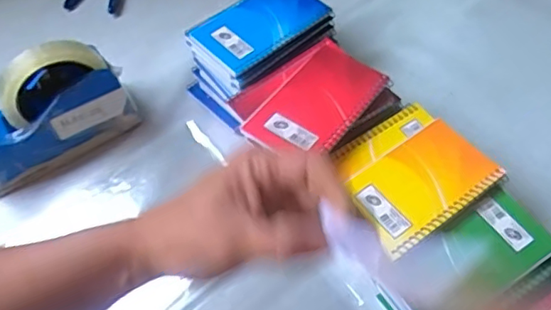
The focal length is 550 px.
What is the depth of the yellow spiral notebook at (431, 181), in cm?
47.8
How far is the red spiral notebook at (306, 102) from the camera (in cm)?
52.6
